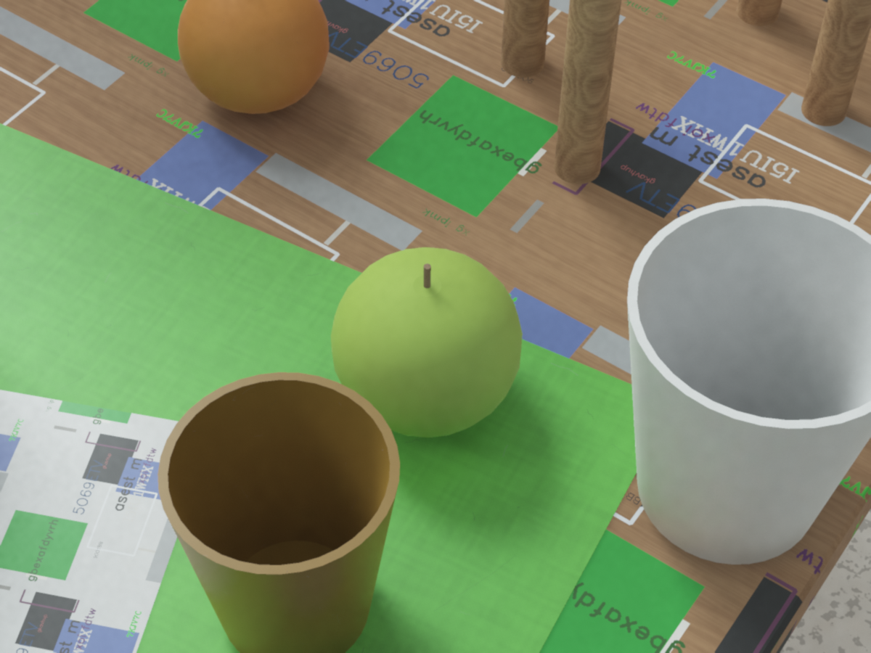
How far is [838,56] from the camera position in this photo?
0.67 metres

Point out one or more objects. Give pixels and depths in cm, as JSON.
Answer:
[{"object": "cup", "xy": [755, 350], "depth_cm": 57.6}]

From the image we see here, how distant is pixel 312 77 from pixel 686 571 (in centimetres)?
26.0

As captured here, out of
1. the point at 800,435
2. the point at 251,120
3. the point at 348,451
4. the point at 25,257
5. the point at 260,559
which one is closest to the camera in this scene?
the point at 800,435

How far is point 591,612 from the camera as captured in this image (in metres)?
0.55

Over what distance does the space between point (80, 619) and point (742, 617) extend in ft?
0.73

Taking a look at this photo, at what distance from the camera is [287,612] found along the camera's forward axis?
0.49 metres

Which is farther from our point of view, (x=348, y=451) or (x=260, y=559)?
(x=260, y=559)

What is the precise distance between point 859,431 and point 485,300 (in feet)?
0.45

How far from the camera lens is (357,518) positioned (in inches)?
21.21

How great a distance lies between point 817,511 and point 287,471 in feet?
0.58

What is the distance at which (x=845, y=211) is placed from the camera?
2.195 ft

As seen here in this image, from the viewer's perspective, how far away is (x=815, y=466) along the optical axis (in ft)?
1.65

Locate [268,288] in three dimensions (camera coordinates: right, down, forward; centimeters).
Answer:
(-6.5, -1.5, 64.0)

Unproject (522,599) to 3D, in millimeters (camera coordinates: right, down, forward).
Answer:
(30, 93, 556)

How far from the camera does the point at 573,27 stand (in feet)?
2.02

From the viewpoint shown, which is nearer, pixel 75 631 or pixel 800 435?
pixel 800 435

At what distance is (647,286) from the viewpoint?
526 millimetres
